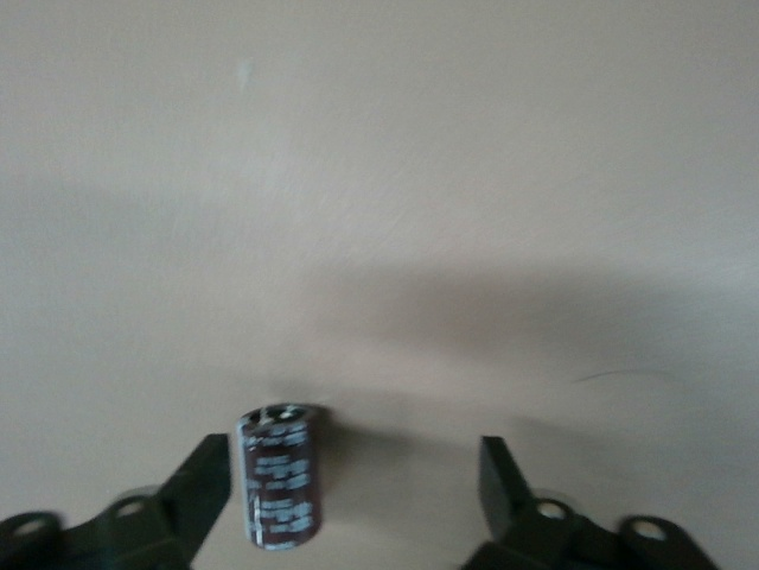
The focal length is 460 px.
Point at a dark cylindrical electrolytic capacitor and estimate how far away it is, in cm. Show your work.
Pixel: (275, 434)
Endpoints: (243, 478), (317, 475)
Size in the image = √((317 − 243)² + (478 − 475)²) = 74 px
Physical size ≈ 2.7 cm
Depth = focal length × physical size ÷ size in the image = 460 × 2.7 ÷ 74 = 16.8 cm
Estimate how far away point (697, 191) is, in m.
0.168
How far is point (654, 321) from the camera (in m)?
0.173
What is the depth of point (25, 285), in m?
0.205
